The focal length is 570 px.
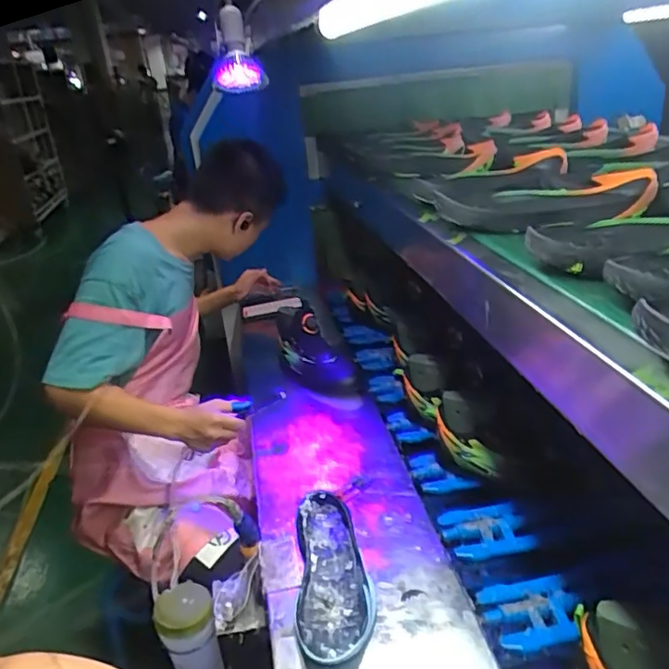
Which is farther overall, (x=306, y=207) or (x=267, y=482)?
(x=306, y=207)

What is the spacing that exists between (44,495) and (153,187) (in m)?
1.59

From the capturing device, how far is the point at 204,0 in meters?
0.84

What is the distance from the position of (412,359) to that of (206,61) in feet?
2.05

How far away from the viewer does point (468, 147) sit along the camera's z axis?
3.769ft

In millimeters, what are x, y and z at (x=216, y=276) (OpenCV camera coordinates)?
(-371, -182, 1778)

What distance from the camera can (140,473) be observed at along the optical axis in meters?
1.05

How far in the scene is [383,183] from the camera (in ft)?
3.87

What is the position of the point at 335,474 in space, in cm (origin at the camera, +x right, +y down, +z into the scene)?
(0.2, 23.2, 93.8)

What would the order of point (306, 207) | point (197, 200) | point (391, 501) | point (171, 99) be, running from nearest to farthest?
point (391, 501)
point (171, 99)
point (197, 200)
point (306, 207)

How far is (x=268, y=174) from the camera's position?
1171 millimetres

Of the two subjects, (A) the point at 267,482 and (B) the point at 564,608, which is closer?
(B) the point at 564,608

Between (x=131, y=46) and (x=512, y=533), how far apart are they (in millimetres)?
995

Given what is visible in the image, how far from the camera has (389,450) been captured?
992 mm

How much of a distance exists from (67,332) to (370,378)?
63.2 cm

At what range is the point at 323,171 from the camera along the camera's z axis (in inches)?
63.57

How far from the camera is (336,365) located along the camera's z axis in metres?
1.18

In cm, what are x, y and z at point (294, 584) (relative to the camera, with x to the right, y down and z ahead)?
(-5.3, 33.1, 74.7)

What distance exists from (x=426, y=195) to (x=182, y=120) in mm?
498

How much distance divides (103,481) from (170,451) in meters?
0.13

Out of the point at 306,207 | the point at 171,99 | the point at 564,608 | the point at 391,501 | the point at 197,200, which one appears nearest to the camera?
the point at 564,608

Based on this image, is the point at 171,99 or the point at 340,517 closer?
the point at 340,517

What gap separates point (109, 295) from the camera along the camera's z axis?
3.394 feet
